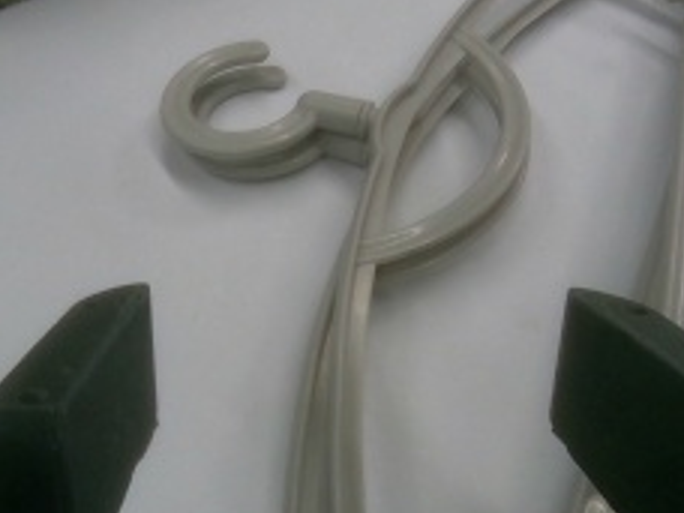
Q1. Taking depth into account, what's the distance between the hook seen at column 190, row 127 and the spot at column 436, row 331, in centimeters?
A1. Approximately 11.7 centimeters

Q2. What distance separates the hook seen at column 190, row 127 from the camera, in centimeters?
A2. Approximately 24.2 centimeters

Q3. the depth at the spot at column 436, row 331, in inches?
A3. Approximately 8.2 inches

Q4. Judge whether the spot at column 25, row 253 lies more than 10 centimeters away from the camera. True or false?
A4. True

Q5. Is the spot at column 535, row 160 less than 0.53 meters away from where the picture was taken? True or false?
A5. True

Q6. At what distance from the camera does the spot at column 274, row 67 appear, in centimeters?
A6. Approximately 27.3 centimeters

